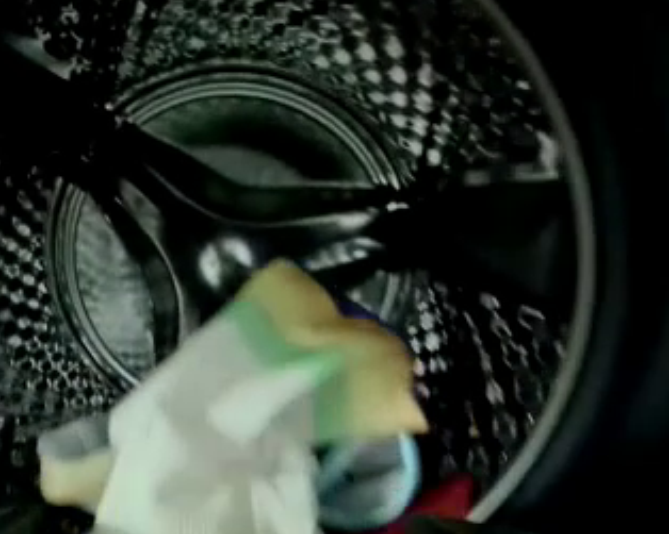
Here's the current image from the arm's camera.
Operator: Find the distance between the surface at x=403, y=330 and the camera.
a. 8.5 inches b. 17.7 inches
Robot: b.
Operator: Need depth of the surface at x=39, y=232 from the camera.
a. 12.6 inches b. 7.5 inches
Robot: a.
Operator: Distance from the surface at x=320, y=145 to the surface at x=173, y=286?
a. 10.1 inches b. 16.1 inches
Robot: a.
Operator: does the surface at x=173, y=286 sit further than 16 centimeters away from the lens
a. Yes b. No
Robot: a.
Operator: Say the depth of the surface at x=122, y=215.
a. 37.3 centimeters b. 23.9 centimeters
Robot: a.
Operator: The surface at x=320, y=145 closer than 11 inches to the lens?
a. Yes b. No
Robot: b.
